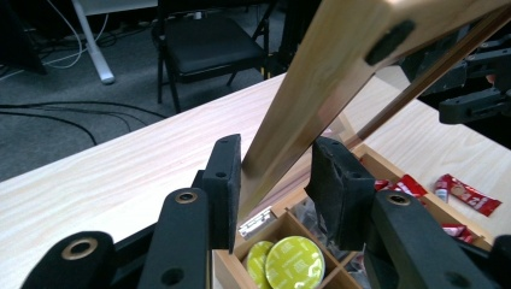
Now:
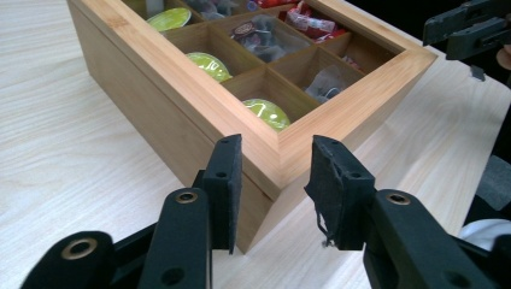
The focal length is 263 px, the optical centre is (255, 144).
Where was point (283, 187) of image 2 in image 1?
out of view
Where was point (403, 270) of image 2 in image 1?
on the gripper
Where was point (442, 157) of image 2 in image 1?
out of view
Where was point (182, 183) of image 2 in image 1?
out of view
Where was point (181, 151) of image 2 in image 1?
out of view
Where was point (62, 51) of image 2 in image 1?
hidden
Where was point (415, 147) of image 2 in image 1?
out of view
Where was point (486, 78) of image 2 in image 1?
out of view
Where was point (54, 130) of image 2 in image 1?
out of view
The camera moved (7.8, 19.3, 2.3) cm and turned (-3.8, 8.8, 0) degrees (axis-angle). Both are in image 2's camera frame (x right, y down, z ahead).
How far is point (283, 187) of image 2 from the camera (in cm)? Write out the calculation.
Same point in image 1: out of view, so can't triangulate
Estimated depth ≈ 10.5 cm
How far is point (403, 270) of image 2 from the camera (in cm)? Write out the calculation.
Same point in image 1: it moves with the camera, so can't triangulate
Estimated depth ≈ 5.0 cm
